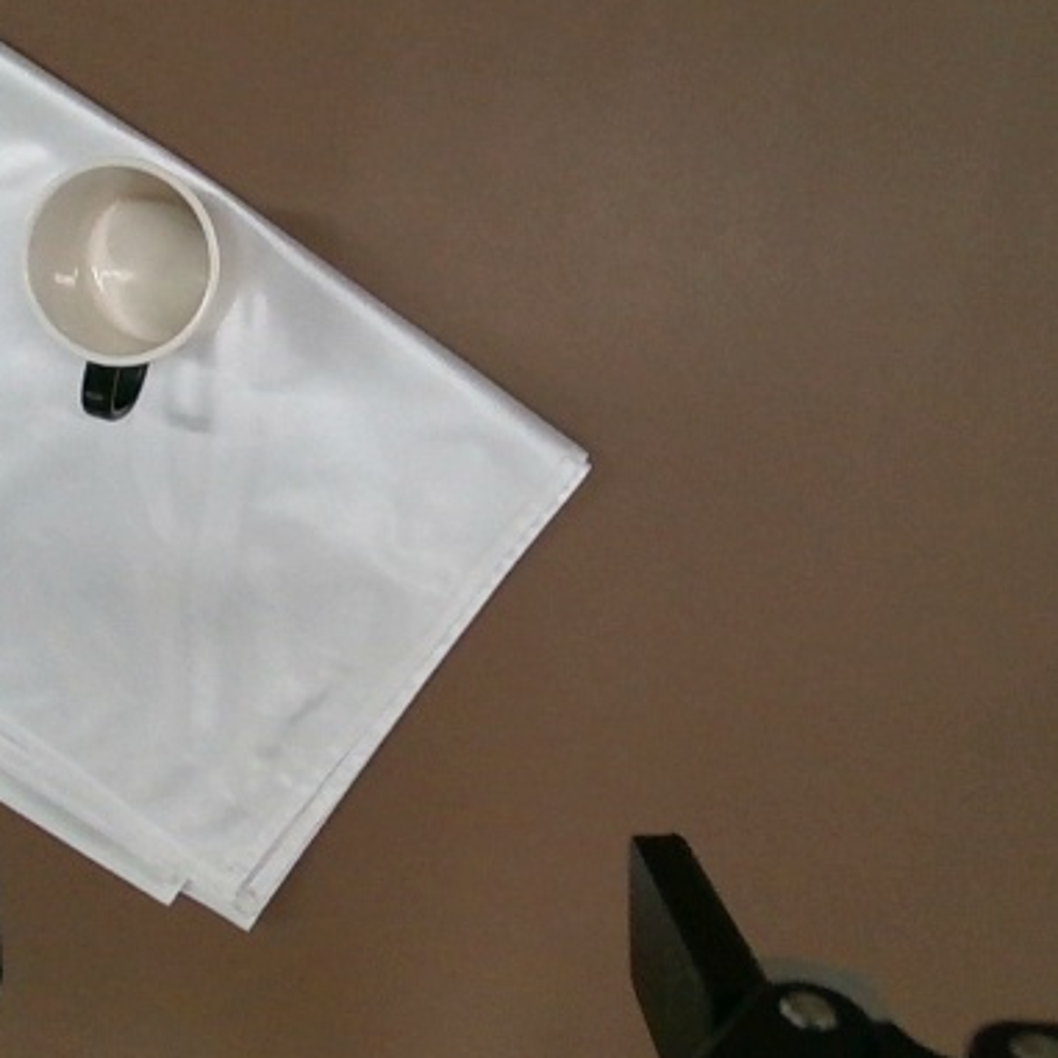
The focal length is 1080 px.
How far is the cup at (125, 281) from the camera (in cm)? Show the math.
Physical size ≈ 10.2 cm
Opposite edges: (42, 321), (216, 239)
Size in pixels = √((216 − 42)² + (321 − 239)²) = 192 px
Distance = focal length × physical size ÷ size in pixels = 1080 × 10.2 ÷ 192 = 57.4 cm
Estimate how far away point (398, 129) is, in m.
0.561
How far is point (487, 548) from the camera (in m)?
0.584
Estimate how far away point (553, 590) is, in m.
0.590
